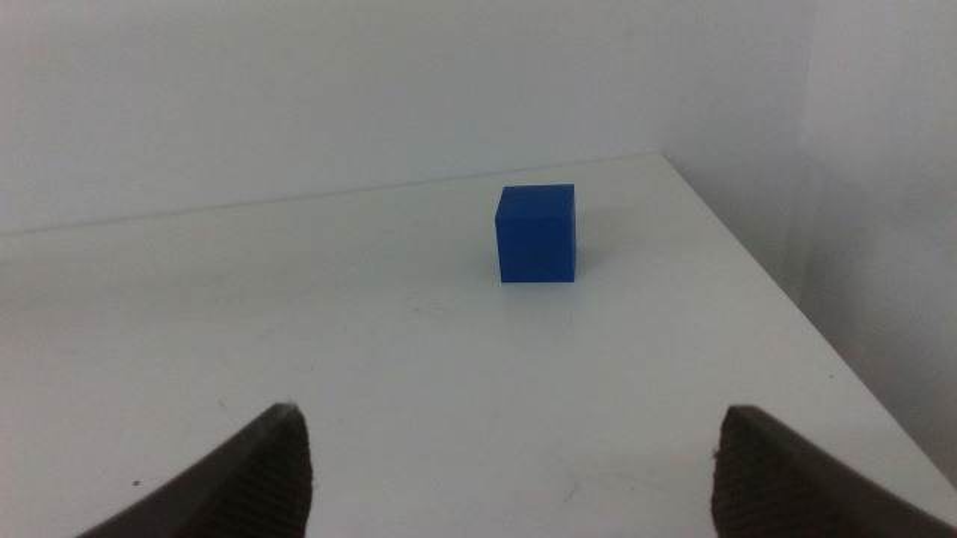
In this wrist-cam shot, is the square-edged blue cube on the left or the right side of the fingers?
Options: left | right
right
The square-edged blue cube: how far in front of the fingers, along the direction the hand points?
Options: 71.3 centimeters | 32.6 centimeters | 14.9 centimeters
32.6 centimeters
